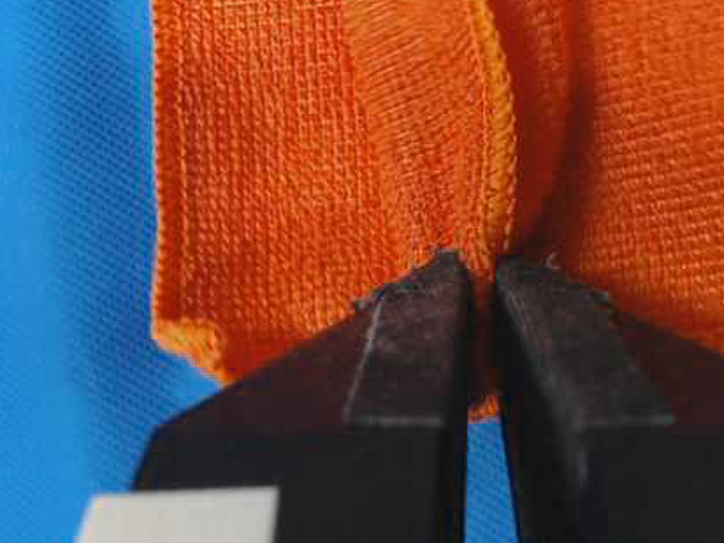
Query: Distance of point (213, 208) from the lens?
1) 2.3 in
2) 1.3 in
3) 4.1 in
4) 7.4 in
Result: 4)
Query: Estimate the camera's range to point (723, 109).
1) 21.8 in
2) 6.7 in
3) 12.1 in
Result: 2)
Query: So how far away from us is point (659, 2) in this picture?
1) 10.2 in
2) 4.6 in
3) 6.8 in
Result: 3)
Query: I'm trying to tell which is farther from the camera, point (60, 137) or point (603, 101).
1) point (60, 137)
2) point (603, 101)
Result: 1)
Query: Distance of point (723, 109) relative to point (603, 101)?
1) 0.7 in
2) 1.4 in
Result: 1)
